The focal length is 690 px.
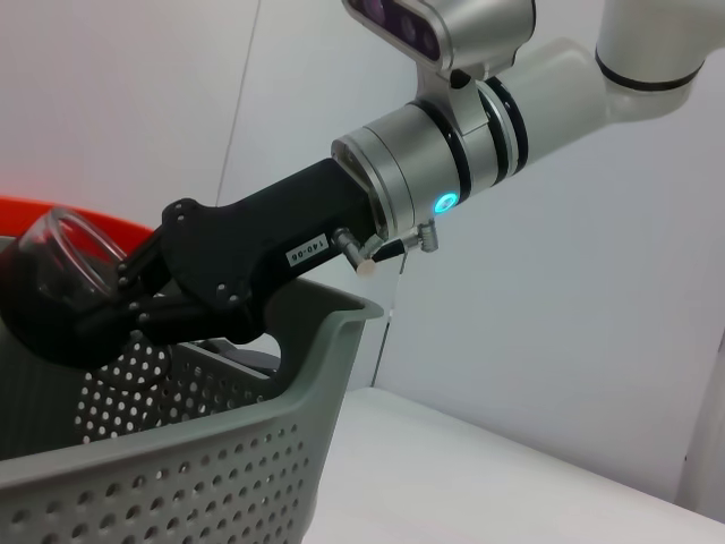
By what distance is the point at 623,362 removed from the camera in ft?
2.69

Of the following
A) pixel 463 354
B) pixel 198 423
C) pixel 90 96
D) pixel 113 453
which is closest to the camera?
pixel 113 453

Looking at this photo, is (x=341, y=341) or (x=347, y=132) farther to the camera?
(x=347, y=132)

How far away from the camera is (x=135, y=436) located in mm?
213

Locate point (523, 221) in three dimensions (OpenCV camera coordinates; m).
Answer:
(0.213, -0.070, 0.871)

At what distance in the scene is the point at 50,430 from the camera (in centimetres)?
45.6

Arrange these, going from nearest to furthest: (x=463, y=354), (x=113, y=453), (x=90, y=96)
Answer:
(x=113, y=453), (x=90, y=96), (x=463, y=354)

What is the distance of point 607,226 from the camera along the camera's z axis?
0.83 meters

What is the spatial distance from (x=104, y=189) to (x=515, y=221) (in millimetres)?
541

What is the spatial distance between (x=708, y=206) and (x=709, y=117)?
0.334ft

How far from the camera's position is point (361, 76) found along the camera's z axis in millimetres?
743

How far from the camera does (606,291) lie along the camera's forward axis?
2.719 feet

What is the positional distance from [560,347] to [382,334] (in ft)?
0.76

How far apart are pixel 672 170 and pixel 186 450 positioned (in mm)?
732

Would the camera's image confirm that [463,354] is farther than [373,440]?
Yes

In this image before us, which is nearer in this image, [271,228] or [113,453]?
[113,453]

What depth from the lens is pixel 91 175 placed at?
1.569 ft

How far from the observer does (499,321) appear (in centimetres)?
88.0

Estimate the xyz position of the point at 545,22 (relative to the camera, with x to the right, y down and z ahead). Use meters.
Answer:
(0.237, -0.318, 0.868)

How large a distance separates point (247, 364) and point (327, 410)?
5.27 inches

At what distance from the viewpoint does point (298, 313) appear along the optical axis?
0.39 meters

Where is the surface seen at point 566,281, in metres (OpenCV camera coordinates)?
(0.259, 0.006, 0.848)

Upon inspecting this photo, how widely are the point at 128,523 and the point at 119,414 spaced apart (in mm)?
235
